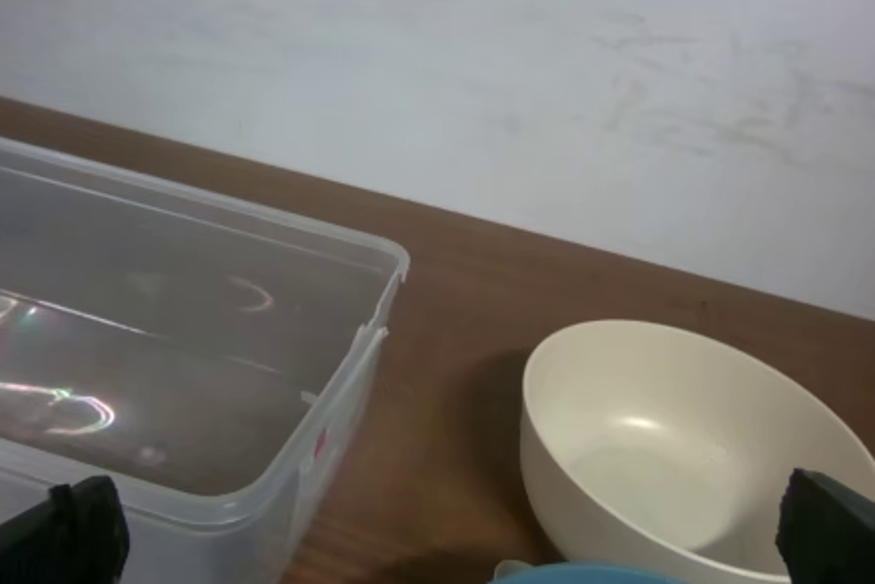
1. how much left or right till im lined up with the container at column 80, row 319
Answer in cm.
From here, 21.9 centimetres left.
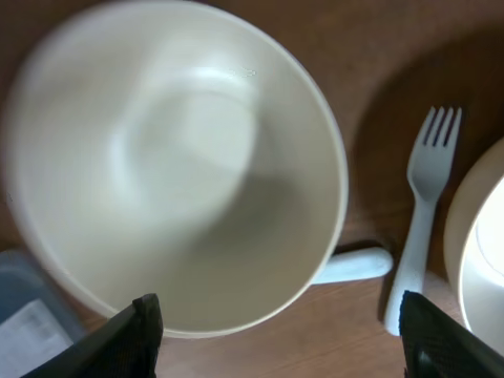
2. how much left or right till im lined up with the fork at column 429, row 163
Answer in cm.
From here, 10.1 centimetres right.
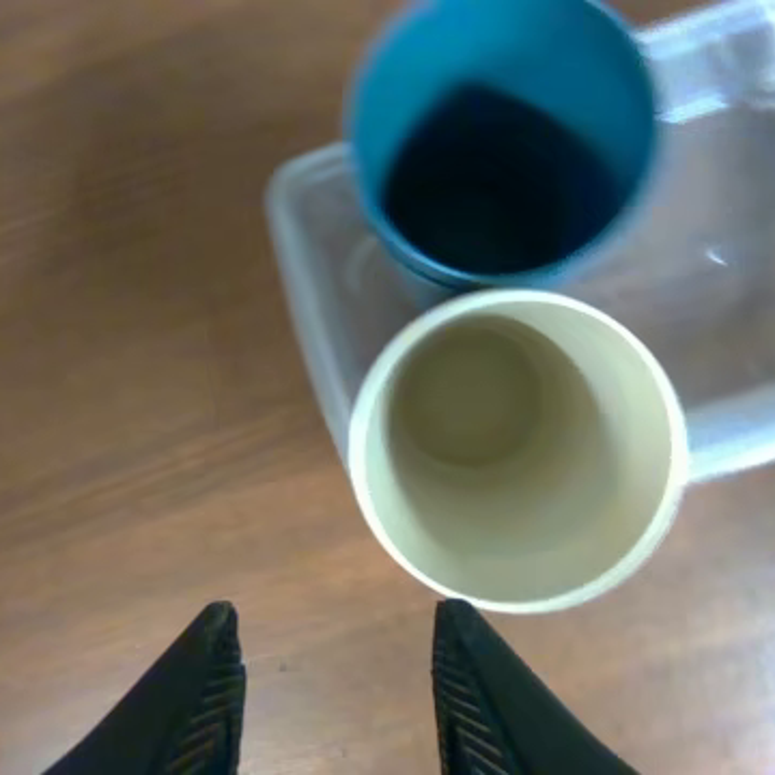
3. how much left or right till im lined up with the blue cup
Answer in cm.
From here, 7.3 centimetres right.
